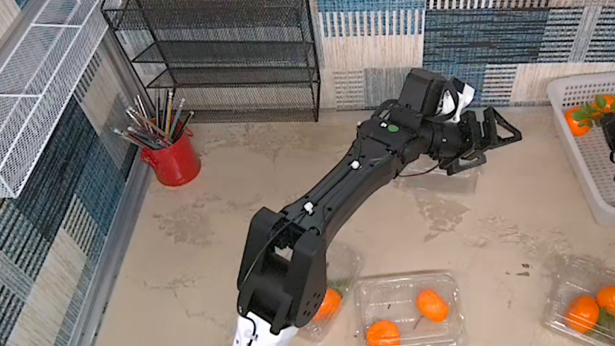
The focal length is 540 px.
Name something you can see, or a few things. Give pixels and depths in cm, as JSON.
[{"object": "orange right container", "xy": [582, 313], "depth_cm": 86.0}, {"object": "orange middle container", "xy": [429, 301], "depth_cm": 88.8}]
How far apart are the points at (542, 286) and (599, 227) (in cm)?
18.7
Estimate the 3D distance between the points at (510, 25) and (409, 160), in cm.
49.6
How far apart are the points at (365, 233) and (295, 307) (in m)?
0.424
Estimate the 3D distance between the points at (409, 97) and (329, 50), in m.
0.425
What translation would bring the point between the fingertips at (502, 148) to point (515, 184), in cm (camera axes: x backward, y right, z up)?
-15.4, 6.0, -6.7
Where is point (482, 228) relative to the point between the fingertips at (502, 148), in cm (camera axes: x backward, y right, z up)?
-12.3, -1.2, -15.1
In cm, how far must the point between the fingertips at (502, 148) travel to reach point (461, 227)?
20.1
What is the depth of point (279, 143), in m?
1.187
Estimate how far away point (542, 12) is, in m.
1.084
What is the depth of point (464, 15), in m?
1.084
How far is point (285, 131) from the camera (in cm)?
120.2
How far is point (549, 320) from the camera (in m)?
0.859
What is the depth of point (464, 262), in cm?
99.0
